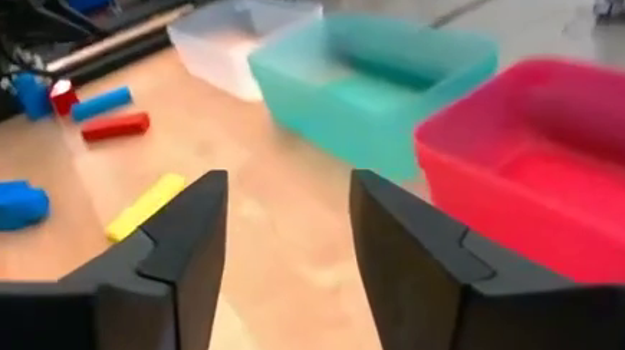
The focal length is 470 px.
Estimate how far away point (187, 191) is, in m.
0.093
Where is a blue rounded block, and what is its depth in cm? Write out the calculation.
Location: (13, 204)
Edges: (11, 181), (11, 230)
Span in pixels = 230 - 181 = 49 px
Real span ~ 4.2 cm
Depth = focal length * real span / span in pixels = 470 * 4.2 / 49 = 40.3 cm
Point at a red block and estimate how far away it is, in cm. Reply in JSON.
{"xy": [102, 128], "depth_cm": 51.0}
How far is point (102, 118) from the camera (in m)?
0.566
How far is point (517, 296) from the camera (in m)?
0.051
